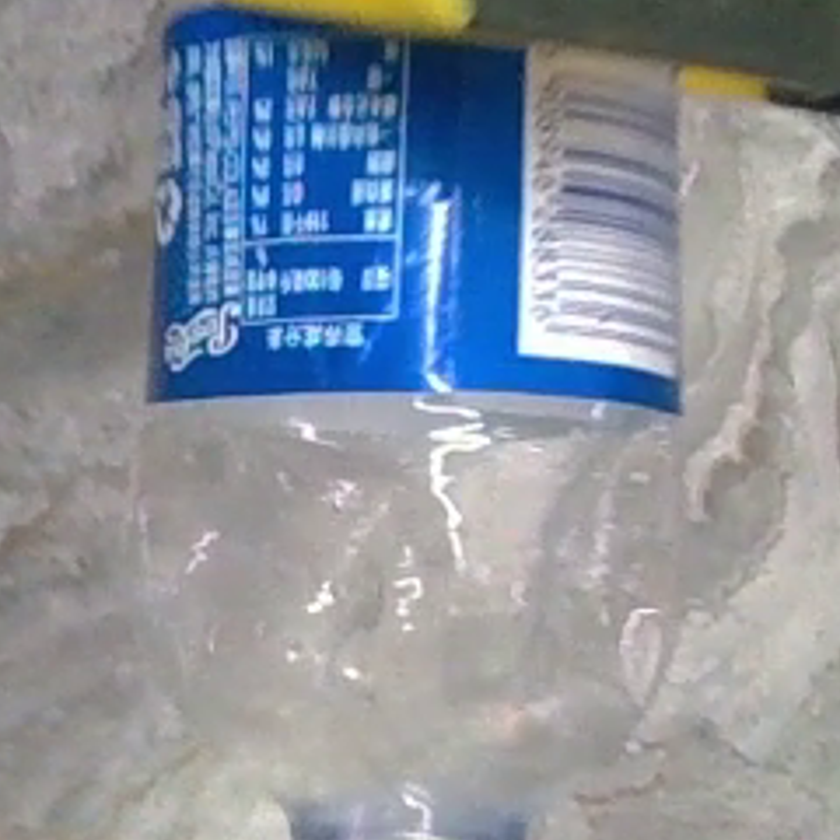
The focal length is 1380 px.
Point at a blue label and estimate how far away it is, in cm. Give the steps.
Position in the image: (390, 215)
Opposite edges: (158, 204), (676, 214)
Span in pixels = √((676 − 158)² + (214 − 204)²) = 518 px
Real span ≈ 5.5 cm
Distance from the camera = focal length × real span / span in pixels = 1380 × 5.5 / 518 = 14.7 cm
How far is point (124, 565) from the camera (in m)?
0.37
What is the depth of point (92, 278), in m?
0.39
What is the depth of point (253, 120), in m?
0.14
